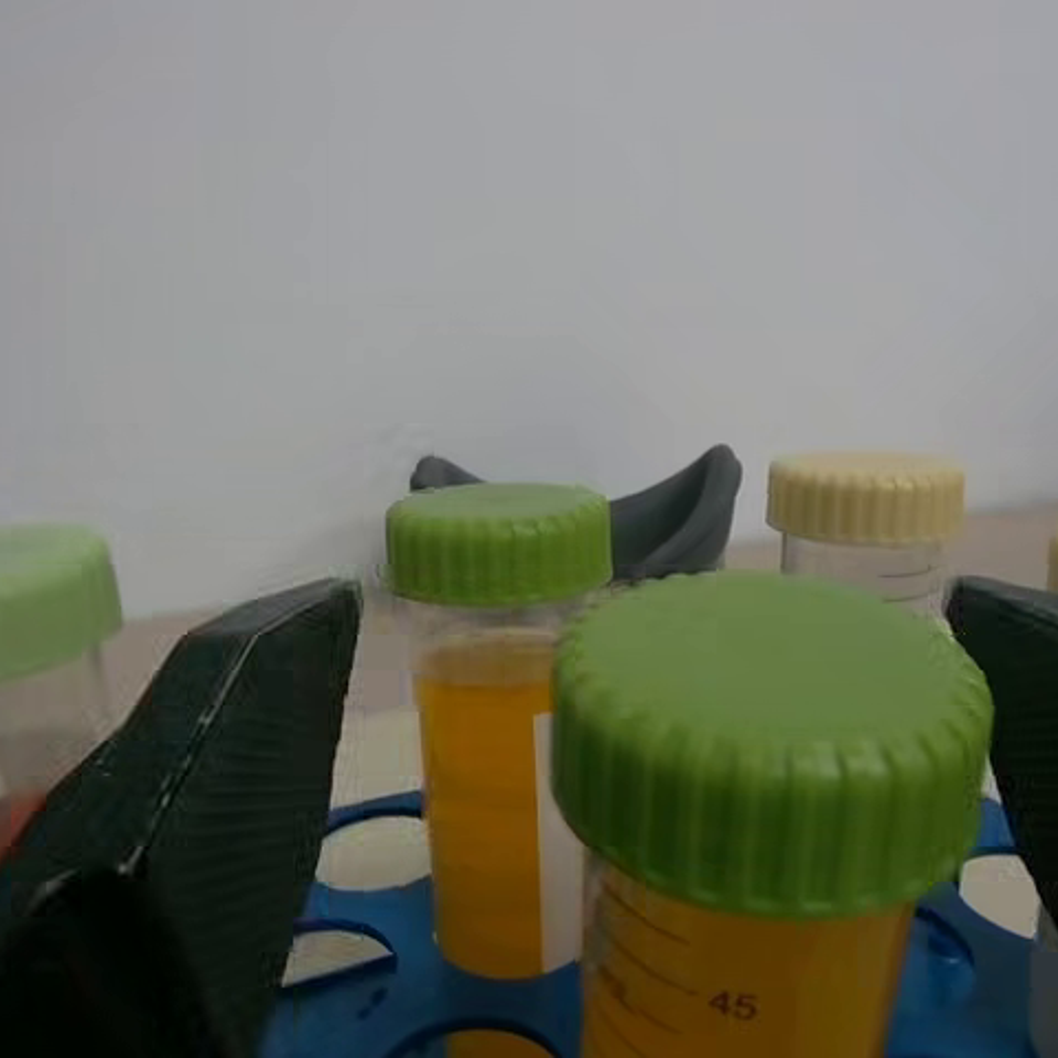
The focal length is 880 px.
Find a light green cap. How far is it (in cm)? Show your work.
Position in the image: (768, 750)
Endpoints: (554, 721), (983, 768)
Size in pixels = √((983 - 554)² + (768 - 721)²) = 432 px
Physical size ≈ 3.3 cm
Distance from the camera = focal length · physical size / size in pixels = 880 · 3.3 / 432 = 6.7 cm
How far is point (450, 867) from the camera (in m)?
0.143
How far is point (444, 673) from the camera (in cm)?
13.5
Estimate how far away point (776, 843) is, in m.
0.062
